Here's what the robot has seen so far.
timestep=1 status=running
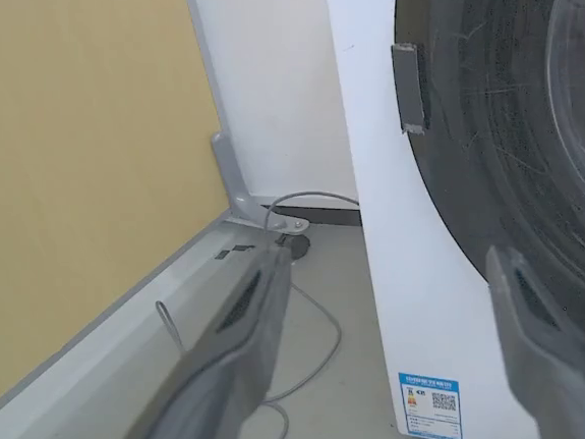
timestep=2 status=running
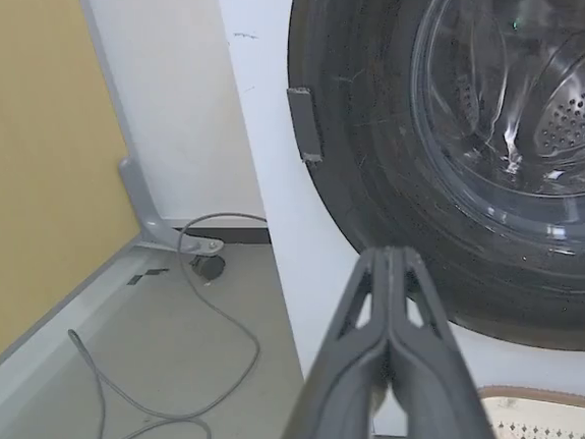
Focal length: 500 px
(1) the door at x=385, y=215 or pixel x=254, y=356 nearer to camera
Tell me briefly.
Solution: Looks like the door at x=385, y=215.
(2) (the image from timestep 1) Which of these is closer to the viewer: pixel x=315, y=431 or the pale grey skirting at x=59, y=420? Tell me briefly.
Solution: Pixel x=315, y=431, I think.
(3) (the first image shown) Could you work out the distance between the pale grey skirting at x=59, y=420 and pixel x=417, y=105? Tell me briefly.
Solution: Best guess: 0.780m.
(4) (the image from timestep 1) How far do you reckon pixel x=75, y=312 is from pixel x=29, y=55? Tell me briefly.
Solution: Just about 0.397m.
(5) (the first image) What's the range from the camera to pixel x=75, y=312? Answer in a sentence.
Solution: The camera is 0.892m from pixel x=75, y=312.
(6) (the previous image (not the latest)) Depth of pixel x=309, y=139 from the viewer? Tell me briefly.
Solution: About 1.127m.
